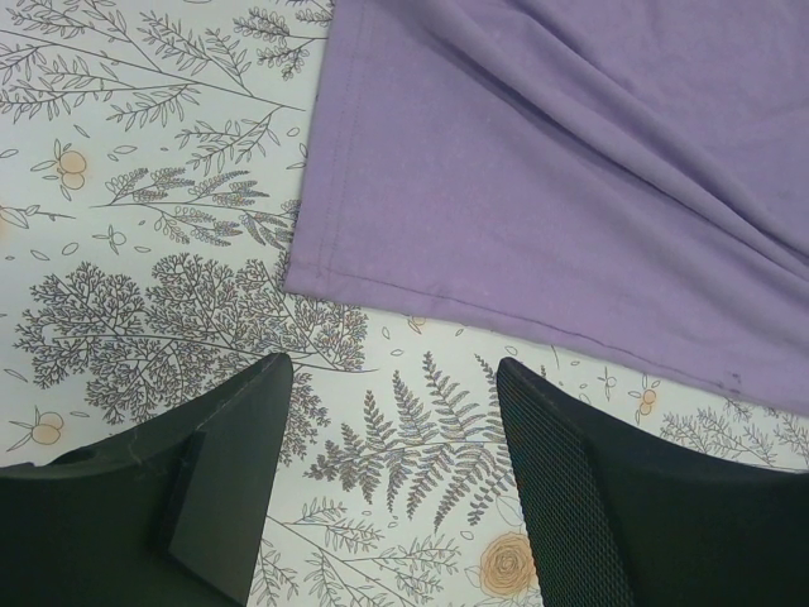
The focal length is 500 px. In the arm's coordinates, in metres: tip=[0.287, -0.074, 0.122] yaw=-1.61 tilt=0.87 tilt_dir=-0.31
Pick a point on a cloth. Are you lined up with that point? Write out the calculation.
Cloth: pixel (577, 173)
Where the gripper would land if it went straight down: (328, 334)
Gap right in the image ≈ 0.142 m
Gap up in the image ≈ 0.090 m
Image right, in the arm's axes = (cos(yaw), sin(yaw)) = (cos(-1.61), sin(-1.61)) = (-0.039, -0.999)
Image up, in the arm's axes = (-sin(yaw), cos(yaw)) = (0.999, -0.039)
Move = gap right × image right + gap up × image up = 0.142 × (-0.039, -0.999) + 0.090 × (0.999, -0.039) = (0.084, -0.145) m
New position = tip + move = (0.287, -0.074) + (0.084, -0.145) = (0.371, -0.219) m
Distance to move = √(0.084² + (-0.145)²) = 0.168 m
Lined up (within 0.02 m)? 0.168 ≥ 0.02, so no
